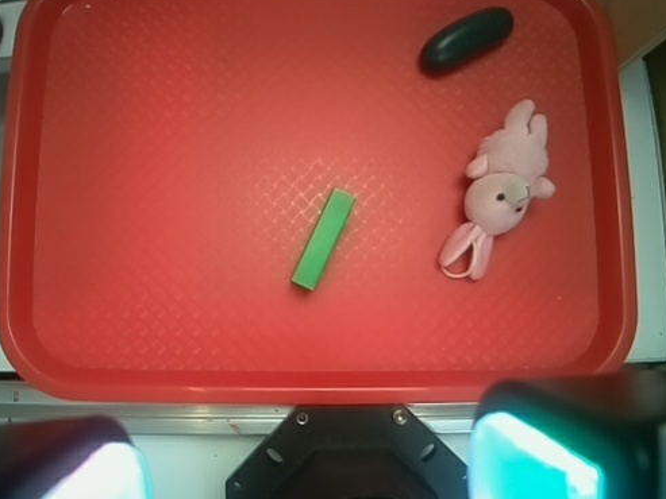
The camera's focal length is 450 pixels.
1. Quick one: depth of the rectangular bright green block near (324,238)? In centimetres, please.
That's 28.1 cm.
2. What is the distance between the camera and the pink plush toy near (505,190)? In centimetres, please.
That's 27.8 cm.
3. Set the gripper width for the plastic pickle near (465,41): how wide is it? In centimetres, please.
Around 2.8 cm across.
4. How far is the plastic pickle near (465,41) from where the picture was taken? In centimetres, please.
It's roughly 29.4 cm from the lens.
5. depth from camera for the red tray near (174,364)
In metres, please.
The depth is 0.296 m.
